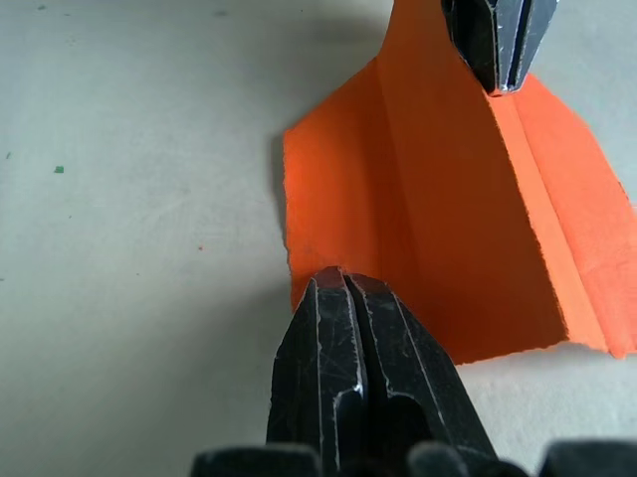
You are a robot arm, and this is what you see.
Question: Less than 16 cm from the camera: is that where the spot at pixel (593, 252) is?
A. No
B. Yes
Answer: B.

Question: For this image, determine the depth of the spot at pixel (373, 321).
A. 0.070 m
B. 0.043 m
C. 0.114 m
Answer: A.

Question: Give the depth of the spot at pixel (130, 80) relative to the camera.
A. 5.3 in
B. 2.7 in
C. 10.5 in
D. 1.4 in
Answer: A.

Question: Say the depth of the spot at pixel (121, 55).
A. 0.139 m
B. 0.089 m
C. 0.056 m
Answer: A.

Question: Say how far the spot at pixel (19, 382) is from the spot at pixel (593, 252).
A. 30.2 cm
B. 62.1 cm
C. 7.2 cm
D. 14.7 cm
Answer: D.

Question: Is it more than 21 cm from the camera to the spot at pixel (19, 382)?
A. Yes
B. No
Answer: B.

